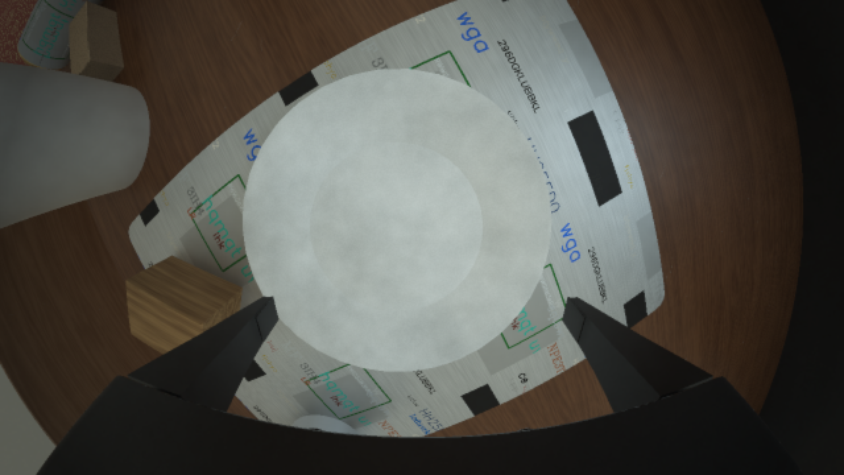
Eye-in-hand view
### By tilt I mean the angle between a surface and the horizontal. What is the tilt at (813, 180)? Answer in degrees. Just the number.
90

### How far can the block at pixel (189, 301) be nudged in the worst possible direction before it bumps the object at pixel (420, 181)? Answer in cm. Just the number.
2.4

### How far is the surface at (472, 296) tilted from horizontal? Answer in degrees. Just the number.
22

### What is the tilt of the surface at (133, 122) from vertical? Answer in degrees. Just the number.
2

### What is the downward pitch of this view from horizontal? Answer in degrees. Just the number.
75

